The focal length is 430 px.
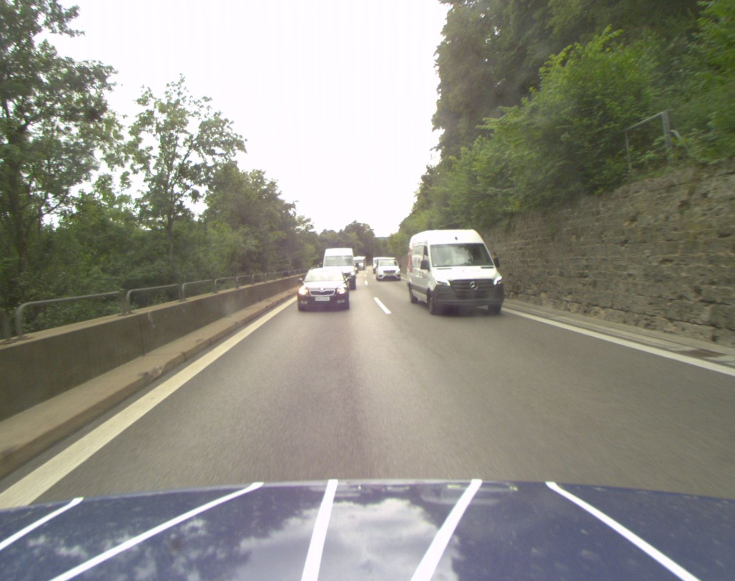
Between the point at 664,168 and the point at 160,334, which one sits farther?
the point at 664,168

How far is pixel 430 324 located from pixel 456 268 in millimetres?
3613

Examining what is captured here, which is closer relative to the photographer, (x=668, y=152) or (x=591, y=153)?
(x=668, y=152)

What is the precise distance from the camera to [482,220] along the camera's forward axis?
69.2ft

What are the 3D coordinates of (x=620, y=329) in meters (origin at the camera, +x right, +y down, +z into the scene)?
(5.33, 0.81, 9.65)

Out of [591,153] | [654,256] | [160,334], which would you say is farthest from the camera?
[591,153]

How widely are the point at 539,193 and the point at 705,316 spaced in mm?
8311

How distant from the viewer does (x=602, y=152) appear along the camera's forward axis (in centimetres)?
1114

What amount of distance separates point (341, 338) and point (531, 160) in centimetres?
898

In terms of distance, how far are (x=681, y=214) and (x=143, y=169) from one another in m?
22.3

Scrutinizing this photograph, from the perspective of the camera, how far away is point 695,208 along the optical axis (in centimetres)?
833

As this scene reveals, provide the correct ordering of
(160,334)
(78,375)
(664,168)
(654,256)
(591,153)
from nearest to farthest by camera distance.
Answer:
1. (78,375)
2. (160,334)
3. (654,256)
4. (664,168)
5. (591,153)

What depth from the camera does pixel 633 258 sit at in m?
9.72

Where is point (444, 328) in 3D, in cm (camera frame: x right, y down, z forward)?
(180, 90, 1069)

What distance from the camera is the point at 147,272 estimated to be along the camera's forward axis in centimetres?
1864

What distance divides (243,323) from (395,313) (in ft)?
16.3

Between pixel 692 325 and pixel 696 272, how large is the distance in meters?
0.94

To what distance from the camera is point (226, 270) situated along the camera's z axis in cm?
3004

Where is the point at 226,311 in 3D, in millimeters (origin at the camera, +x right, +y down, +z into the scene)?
(-4132, 594, 11947)

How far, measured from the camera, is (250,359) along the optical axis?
761cm

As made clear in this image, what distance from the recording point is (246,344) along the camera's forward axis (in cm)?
904

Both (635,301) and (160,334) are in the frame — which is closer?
(160,334)

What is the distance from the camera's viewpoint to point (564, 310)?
39.6ft
